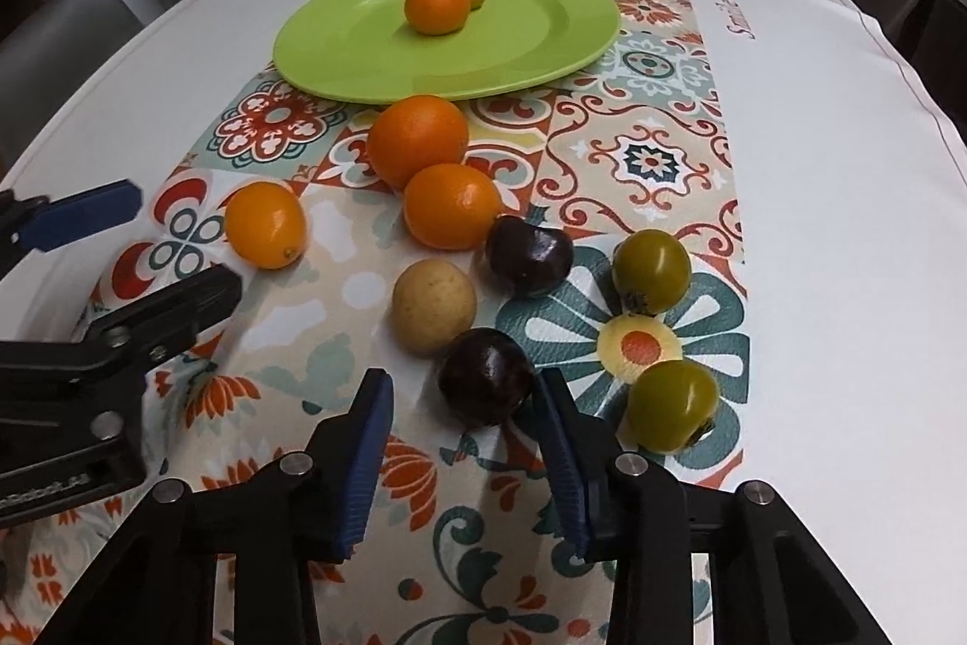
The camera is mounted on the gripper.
(1) Let's figure out how wide the small orange at (x=454, y=204) is. In cm, please. A rough figure will do.
Solution: 3
(2) Range to the green plate at (x=546, y=21)? In cm, please. A rough figure will do.
Solution: 25
